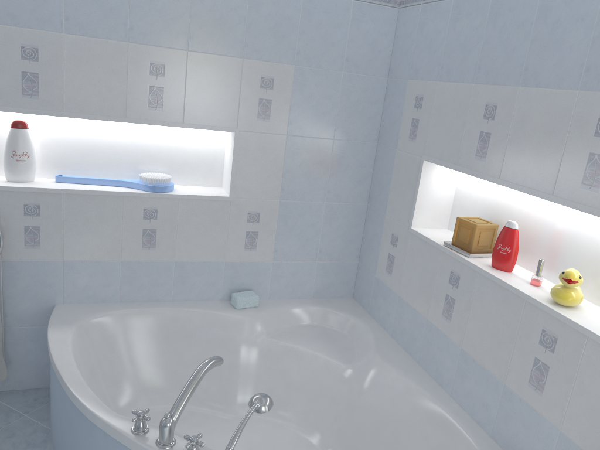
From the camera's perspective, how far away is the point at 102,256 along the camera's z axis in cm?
246

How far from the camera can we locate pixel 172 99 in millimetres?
2358

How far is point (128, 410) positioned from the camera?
239cm

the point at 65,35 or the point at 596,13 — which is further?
the point at 65,35

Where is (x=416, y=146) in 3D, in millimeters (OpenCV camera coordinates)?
(536, -359, 2383)

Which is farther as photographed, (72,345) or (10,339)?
(10,339)

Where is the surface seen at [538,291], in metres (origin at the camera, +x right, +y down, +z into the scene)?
(0.81, 0.23, 1.76)

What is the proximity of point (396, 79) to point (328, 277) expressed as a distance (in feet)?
3.62

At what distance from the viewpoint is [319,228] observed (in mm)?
2779

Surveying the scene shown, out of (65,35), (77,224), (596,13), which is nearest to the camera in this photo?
(596,13)

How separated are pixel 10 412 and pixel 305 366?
1354 mm

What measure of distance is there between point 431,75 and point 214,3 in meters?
1.01

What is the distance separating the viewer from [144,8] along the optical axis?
2.22 meters

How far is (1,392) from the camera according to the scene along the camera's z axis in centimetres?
248

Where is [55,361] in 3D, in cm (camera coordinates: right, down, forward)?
(-94, 52, 200)

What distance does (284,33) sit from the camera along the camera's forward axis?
7.98 feet

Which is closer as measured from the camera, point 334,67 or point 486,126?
point 486,126

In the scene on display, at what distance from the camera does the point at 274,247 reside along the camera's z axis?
8.95 feet

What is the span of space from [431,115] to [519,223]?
1.99 feet

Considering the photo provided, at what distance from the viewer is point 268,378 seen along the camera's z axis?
2.54 meters

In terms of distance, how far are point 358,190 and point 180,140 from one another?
962 mm

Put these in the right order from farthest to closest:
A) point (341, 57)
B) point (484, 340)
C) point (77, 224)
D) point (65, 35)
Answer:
point (341, 57)
point (77, 224)
point (65, 35)
point (484, 340)

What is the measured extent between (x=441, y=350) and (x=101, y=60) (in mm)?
1890
